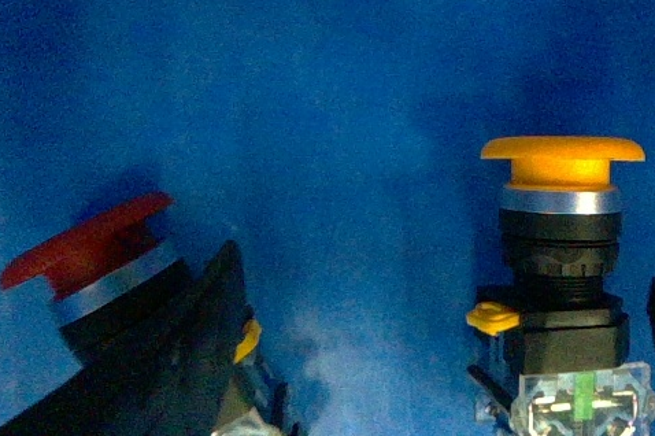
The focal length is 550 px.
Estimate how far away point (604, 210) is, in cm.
13.2
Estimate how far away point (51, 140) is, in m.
0.161
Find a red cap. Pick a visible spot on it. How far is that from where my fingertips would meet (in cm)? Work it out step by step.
Where the fingertips would meet: at (443, 281), depth: about 10.0 cm
Red cap: at (106, 241), depth: about 13.6 cm
Forward = object depth - fingertip depth = 13.6 - 10.0 = 3.6 cm
Right of the fingertips: about -8.2 cm
Down from the fingertips: about -0.2 cm
Distance = sqrt(forward^2 + right^2 + down^2) = sqrt(3.6^2 + (-8.2)^2 + (-0.2)^2) = 9.0 cm
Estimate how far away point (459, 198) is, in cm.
17.3
